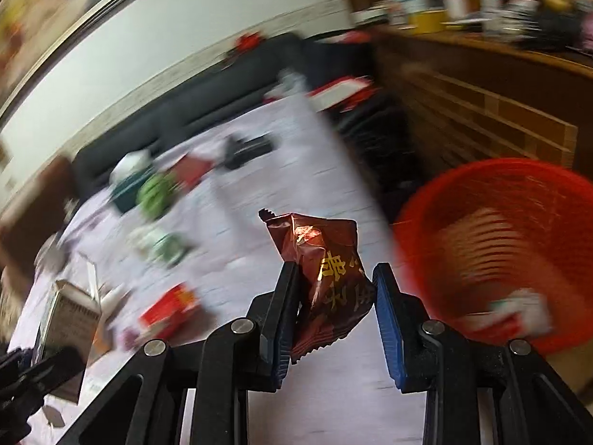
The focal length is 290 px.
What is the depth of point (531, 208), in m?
0.27
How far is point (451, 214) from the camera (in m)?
0.29
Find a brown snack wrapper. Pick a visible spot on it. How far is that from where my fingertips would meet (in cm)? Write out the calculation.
Where the fingertips would meet: pixel (336, 275), depth ≈ 12.9 cm
Brown snack wrapper: pixel (338, 294), depth ≈ 9.9 cm
Ahead = object depth − fingertip depth = 9.9 − 12.9 = -3.0 cm
Right of the fingertips ≈ 0.0 cm
Down from the fingertips ≈ -0.1 cm
Total distance = √(ahead² + right² + down²) = √((-3.0)² + 0.0² + (-0.1)²) = 3.0 cm
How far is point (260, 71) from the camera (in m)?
1.46
